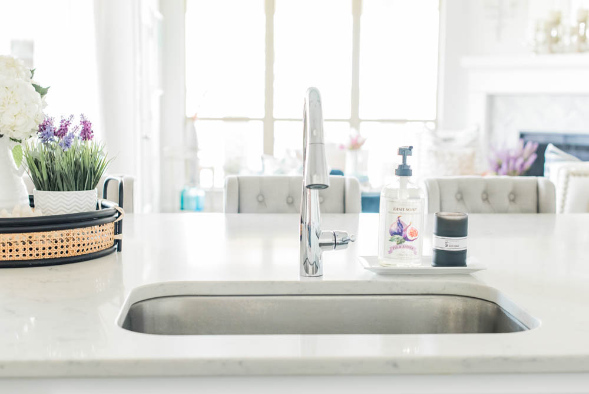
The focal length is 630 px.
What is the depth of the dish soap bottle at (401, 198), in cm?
113.2
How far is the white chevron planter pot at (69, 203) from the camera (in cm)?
125.7
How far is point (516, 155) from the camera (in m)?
4.219
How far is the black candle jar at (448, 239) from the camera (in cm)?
116.3
